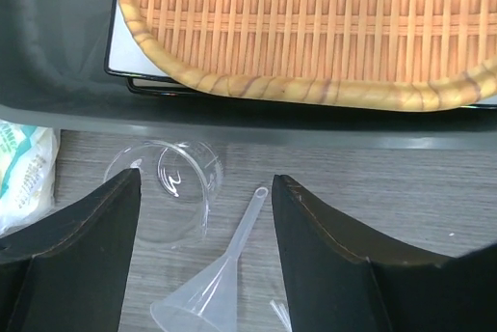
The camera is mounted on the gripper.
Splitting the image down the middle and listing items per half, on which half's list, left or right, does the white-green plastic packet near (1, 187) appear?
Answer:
left
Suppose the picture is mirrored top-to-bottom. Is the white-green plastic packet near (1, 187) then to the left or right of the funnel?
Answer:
left
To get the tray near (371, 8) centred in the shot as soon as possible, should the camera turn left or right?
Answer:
right
